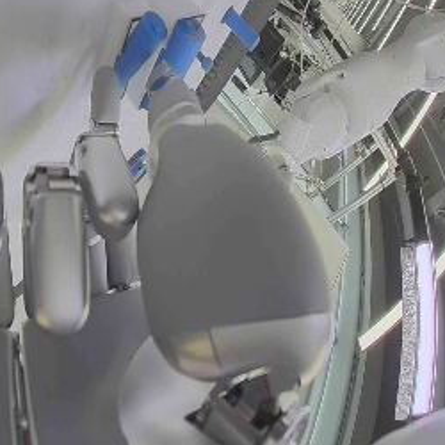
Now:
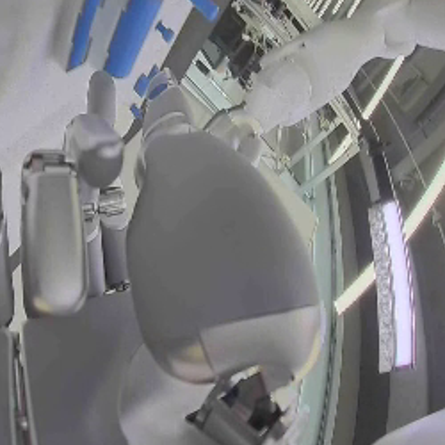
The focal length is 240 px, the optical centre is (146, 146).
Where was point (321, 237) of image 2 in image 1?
[350, 266]
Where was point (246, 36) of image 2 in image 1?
[283, 53]
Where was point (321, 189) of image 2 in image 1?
[354, 217]
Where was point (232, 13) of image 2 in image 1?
[270, 28]
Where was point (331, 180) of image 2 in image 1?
[365, 210]
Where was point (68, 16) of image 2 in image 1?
[107, 54]
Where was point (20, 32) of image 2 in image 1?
[58, 71]
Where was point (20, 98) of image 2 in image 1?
[56, 130]
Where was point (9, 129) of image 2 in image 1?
[45, 157]
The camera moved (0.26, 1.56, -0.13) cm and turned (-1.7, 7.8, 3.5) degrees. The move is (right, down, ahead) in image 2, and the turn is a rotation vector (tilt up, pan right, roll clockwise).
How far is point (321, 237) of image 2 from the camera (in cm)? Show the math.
Same point in image 1: (350, 266)
Lens distortion: too large to triangulate
Estimated depth ≈ 219.4 cm
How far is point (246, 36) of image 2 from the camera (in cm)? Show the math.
Same point in image 1: (283, 53)
Lens distortion: too large to triangulate
Estimated depth ≈ 172.0 cm
